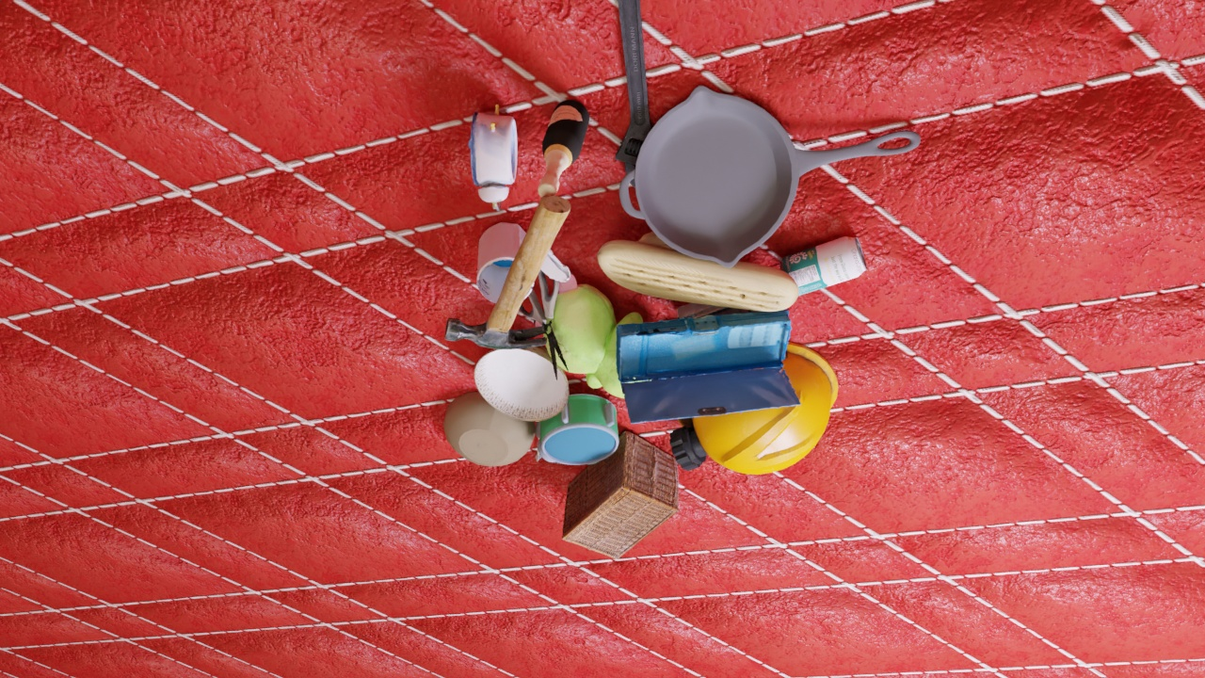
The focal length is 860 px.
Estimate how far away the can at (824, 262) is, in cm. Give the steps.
Edges: (782, 268), (859, 243)
Actual size across the view ~ 10.6 cm
Size in the image = sqrt((859 - 782)**2 + (268 - 243)**2) = 81 px
Distance from the camera = focal length * actual size / size in the image = 860 * 10.6 / 81 = 112.5 cm
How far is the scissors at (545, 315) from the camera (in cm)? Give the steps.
Edges: (543, 271), (552, 364)
Actual size across the view ~ 12.8 cm
Size in the image = sqrt((552 - 543)**2 + (364 - 271)**2) = 93 px
Distance from the camera = focal length * actual size / size in the image = 860 * 12.8 / 93 = 118.4 cm
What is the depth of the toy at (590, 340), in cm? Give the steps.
Edges: (580, 285), (595, 389)
Actual size across the view ~ 14.8 cm
Size in the image = sqrt((595 - 580)**2 + (389 - 285)**2) = 105 px
Distance from the camera = focal length * actual size / size in the image = 860 * 14.8 / 105 = 121.2 cm
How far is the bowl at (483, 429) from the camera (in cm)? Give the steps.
Edges: (446, 408), (527, 453)
Actual size across the view ~ 15.0 cm
Size in the image = sqrt((527 - 446)**2 + (453 - 408)**2) = 93 px
Distance from the camera = focal length * actual size / size in the image = 860 * 15.0 / 93 = 138.7 cm
